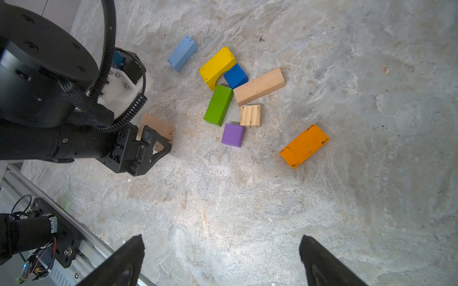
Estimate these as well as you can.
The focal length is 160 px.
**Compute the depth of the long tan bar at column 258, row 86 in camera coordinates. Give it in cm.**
24.7 centimeters

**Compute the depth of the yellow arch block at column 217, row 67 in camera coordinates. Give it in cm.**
26.1 centimeters

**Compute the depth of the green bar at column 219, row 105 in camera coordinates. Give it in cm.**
26.6 centimeters

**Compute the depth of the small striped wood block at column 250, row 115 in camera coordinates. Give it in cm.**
24.6 centimeters

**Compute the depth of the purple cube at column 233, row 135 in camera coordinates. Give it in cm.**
25.1 centimeters

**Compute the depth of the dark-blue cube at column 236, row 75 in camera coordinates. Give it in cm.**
26.2 centimeters

